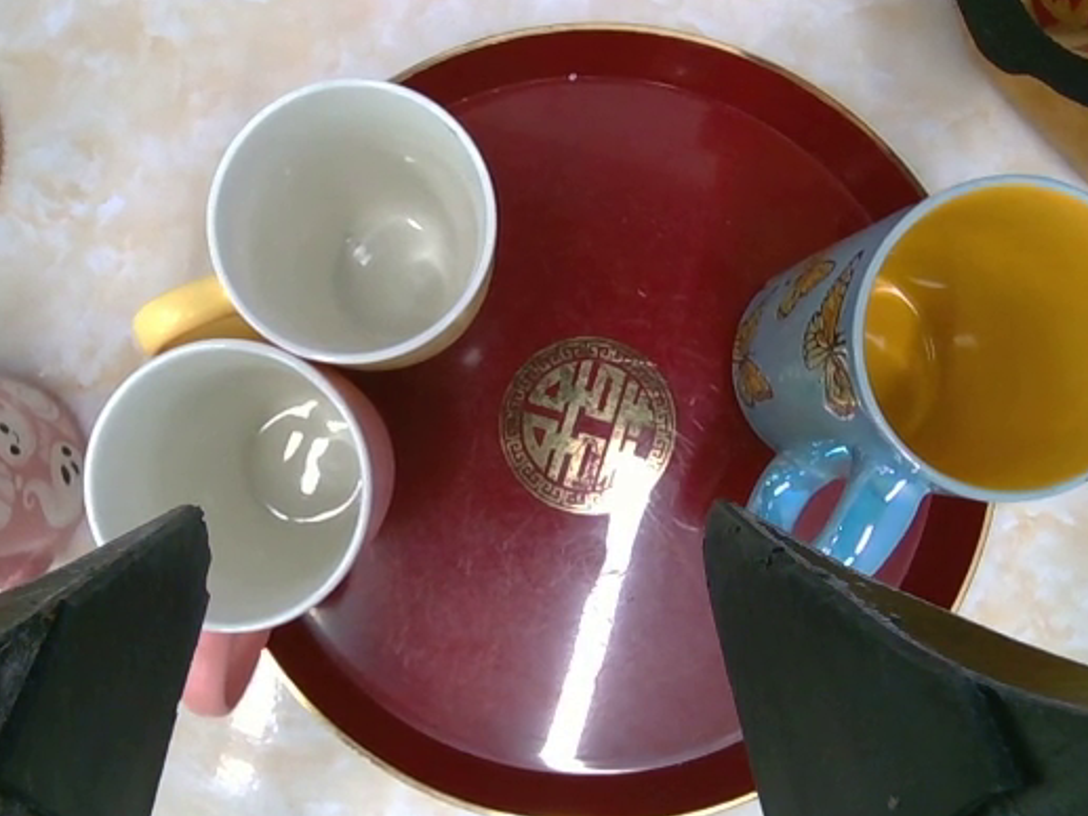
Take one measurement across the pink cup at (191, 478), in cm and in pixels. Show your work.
Physical size ≈ 8.2 cm
Edges: (106, 406), (327, 595)
Size in the image = √((327 − 106)² + (595 − 406)²) = 291 px
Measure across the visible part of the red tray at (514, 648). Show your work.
Physical size ≈ 30.1 cm
Edges: (471, 802), (690, 38)
Size in the image = √((690 − 471)² + (802 − 38)²) = 795 px
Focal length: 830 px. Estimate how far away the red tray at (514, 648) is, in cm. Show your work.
Depth = focal length × physical size / size in the image = 830 × 30.1 / 795 = 31.4 cm
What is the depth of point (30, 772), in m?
0.087
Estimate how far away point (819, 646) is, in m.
0.101
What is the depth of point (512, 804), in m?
0.311
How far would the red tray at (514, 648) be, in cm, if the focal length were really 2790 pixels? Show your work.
Depth = focal length × physical size / size in the image = 2790 × 30.1 / 795 = 105.6 cm
